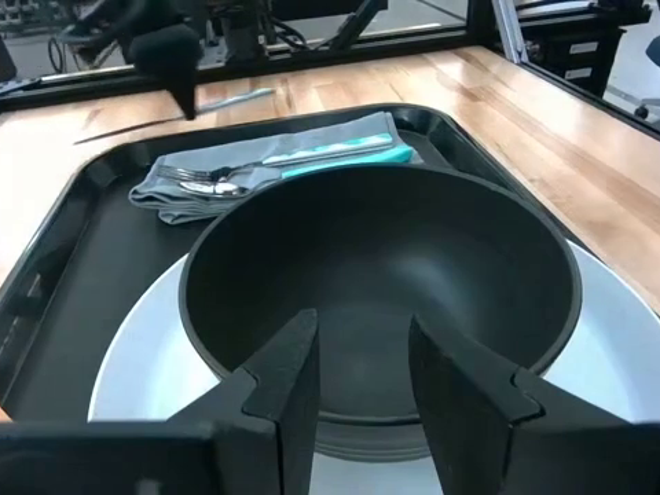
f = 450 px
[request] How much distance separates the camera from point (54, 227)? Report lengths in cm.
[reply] 35.6 centimeters
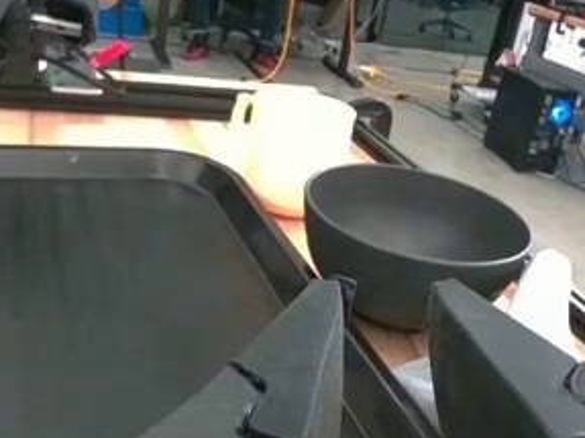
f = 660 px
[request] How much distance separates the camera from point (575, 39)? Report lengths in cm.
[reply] 359.7 centimeters
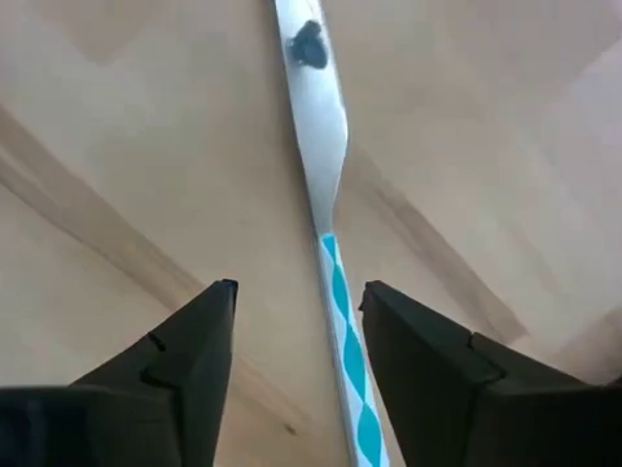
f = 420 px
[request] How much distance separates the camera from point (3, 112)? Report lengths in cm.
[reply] 12.6 centimeters
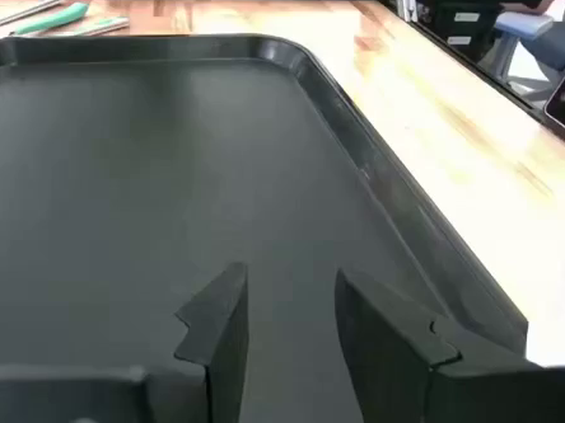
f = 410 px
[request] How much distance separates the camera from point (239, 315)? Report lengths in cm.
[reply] 8.2 centimeters
